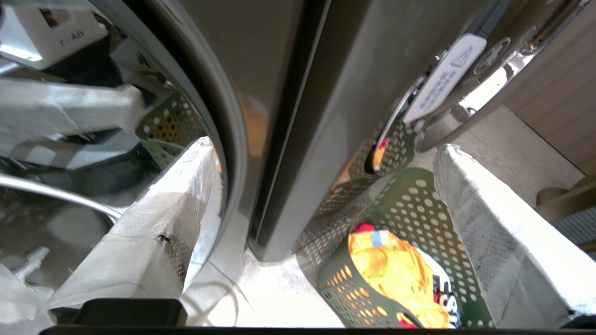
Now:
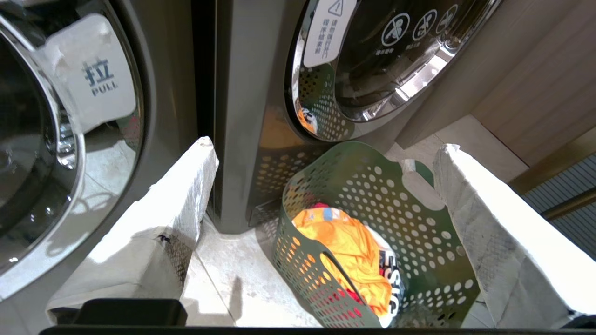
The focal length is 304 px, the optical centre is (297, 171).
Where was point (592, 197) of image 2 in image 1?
out of view
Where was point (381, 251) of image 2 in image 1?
[434, 276]
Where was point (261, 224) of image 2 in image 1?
[302, 248]
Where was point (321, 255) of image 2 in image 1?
[398, 312]
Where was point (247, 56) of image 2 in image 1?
[344, 125]
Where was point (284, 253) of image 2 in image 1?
[340, 292]
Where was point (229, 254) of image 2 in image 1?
[272, 284]
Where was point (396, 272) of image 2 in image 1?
[453, 299]
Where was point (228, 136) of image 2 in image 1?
[297, 194]
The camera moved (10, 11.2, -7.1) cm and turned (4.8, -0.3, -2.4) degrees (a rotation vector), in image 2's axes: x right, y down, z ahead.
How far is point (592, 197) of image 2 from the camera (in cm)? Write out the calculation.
Match in image 1: out of view, so can't triangulate
Depth by eye ≈ 52.7 cm
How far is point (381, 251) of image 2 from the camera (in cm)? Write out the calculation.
Match in image 1: (434, 276)
Lens distortion: small
Corrected for the turn = (434, 276) rotated by (-4.8, 0.3, 2.4) degrees = (435, 312)
Shift in y = 312 - 251 = 61 px
Pixels from centre = 312 - 171 = 141 px
Depth = (focal length × move down - pixels from centre × move ahead) / shift = (304 × 11.2 - 141 × (-7.1)) / 61 = (3404.8 - (-1001.1)) / 61 = 4405.9 / 61 = 72.2 cm
